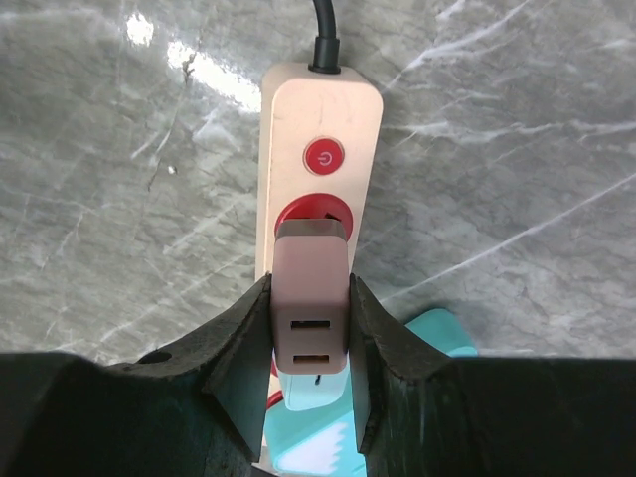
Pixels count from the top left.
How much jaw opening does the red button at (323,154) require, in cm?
1.6

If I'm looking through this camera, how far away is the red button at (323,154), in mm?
159

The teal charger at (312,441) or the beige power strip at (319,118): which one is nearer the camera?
beige power strip

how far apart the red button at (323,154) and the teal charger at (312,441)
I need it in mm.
154

